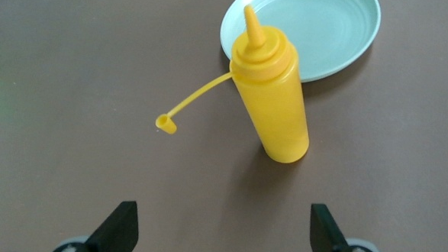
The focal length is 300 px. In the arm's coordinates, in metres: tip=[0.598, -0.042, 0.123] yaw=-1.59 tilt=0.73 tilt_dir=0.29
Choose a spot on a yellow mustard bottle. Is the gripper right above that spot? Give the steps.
Yellow mustard bottle: pixel (271, 98)
Where the gripper would land: (269, 239)
Error right in the picture ~ 0.029 m
Error up in the picture ~ 0.073 m
Picture right, in the arm's axes = (cos(yaw), sin(yaw)) = (cos(-1.59), sin(-1.59)) = (-0.019, -1.000)
Picture up, in the arm's axes = (-sin(yaw), cos(yaw)) = (1.000, -0.019)
Move = error right * picture right + error up * picture up = 0.029 * (-0.019, -1.000) + 0.073 * (1.000, -0.019) = (0.072, -0.030) m
Target = tip + move = (0.598, -0.042) + (0.072, -0.030) = (0.670, -0.072) m
Length of the move = sqrt(0.072**2 + (-0.030)**2) = 0.078 m
Lined up (within 0.02 m)? 0.078 >= 0.02, so no
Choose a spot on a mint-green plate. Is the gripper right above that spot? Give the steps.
Mint-green plate: pixel (321, 17)
Where the gripper would land: (269, 239)
Error right in the picture ~ 0.085 m
Error up in the picture ~ 0.265 m
Picture right, in the arm's axes = (cos(yaw), sin(yaw)) = (cos(-1.59), sin(-1.59)) = (-0.019, -1.000)
Picture up, in the arm's axes = (-sin(yaw), cos(yaw)) = (1.000, -0.019)
Move = error right * picture right + error up * picture up = 0.085 * (-0.019, -1.000) + 0.265 * (1.000, -0.019) = (0.263, -0.090) m
Target = tip + move = (0.598, -0.042) + (0.263, -0.090) = (0.861, -0.132) m
Length of the move = sqrt(0.263**2 + (-0.090)**2) = 0.278 m
Lined up (within 0.02 m)? 0.278 >= 0.02, so no
